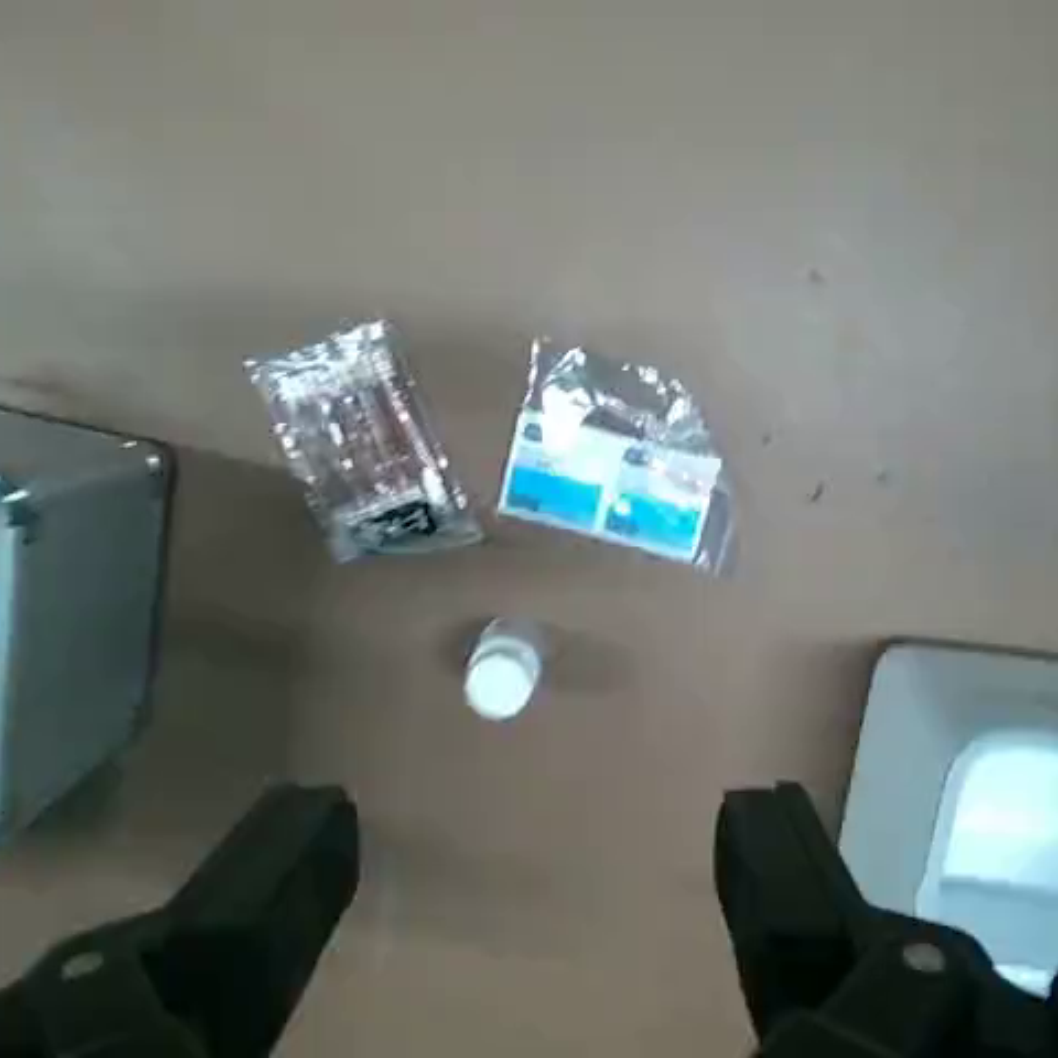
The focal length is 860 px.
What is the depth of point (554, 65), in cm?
38.1
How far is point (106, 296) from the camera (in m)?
0.41
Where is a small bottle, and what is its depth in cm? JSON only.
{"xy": [505, 662], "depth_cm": 38.1}
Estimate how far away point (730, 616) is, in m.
0.43
